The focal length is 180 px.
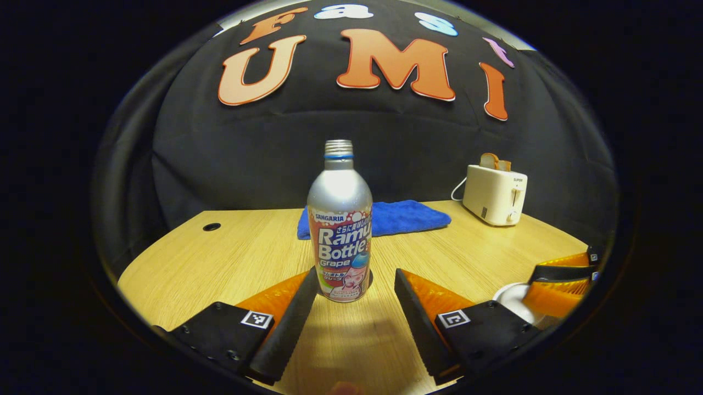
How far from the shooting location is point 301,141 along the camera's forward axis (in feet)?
1.399

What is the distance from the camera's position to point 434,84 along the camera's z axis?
374 millimetres

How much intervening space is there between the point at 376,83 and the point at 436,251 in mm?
480

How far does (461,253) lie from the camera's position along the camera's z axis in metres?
0.256

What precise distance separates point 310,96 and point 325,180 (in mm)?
389

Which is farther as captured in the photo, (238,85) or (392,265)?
(238,85)

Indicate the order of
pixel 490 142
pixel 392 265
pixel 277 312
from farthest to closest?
pixel 490 142, pixel 392 265, pixel 277 312

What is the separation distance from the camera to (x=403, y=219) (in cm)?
37.2

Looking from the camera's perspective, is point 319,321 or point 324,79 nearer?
point 319,321

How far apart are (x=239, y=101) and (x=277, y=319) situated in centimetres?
57.9

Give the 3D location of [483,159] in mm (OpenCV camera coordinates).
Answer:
(406, -143, 415)

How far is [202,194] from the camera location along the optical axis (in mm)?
439

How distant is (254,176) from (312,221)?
39.9cm

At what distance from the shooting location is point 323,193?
5.34 inches

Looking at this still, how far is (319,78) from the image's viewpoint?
360mm

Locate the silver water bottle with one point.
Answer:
[340, 219]

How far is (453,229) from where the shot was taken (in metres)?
0.352

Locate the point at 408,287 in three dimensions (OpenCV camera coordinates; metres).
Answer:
(0.043, 0.074, 0.113)
